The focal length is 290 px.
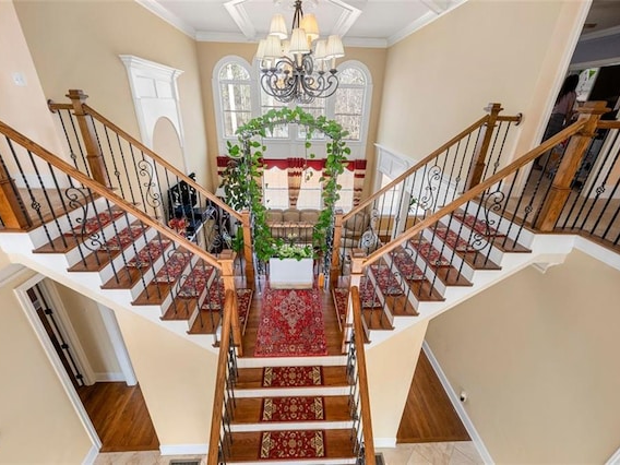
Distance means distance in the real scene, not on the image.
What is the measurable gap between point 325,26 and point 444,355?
627 centimetres

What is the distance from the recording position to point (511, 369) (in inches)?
115

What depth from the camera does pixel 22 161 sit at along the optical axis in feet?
9.66

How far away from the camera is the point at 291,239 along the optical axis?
372 centimetres

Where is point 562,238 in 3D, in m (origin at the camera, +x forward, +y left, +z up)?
(2.31, -2.01, -0.05)

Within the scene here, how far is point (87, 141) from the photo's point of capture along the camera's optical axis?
9.26 feet

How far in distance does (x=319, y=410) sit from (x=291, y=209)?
5987 mm

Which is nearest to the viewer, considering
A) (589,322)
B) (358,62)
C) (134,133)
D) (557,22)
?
(589,322)

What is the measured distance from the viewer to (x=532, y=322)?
2.72 metres

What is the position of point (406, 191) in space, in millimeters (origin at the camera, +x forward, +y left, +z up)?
(5714, -1911, 809)

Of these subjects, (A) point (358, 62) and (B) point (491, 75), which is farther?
(A) point (358, 62)

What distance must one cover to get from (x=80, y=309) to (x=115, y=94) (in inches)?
108

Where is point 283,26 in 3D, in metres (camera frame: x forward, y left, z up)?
(2.55, 0.24, 1.83)

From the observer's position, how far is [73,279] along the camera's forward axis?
2.21 m

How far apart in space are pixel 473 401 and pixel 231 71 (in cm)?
792

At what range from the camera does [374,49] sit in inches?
269

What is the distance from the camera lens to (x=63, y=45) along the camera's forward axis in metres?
2.91

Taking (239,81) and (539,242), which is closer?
(539,242)

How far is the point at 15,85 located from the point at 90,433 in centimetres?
367

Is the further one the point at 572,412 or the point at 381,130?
the point at 381,130

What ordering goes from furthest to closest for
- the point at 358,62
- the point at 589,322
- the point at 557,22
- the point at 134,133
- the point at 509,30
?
1. the point at 358,62
2. the point at 134,133
3. the point at 509,30
4. the point at 557,22
5. the point at 589,322

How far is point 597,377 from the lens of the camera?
2076 millimetres

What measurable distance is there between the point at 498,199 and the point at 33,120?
499 centimetres
